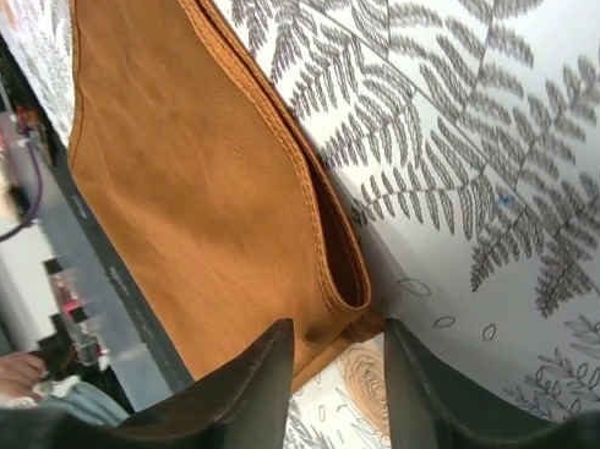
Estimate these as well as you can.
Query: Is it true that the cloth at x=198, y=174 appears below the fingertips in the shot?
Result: no
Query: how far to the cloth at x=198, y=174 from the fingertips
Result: 11.3 centimetres
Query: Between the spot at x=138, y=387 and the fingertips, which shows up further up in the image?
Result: the fingertips
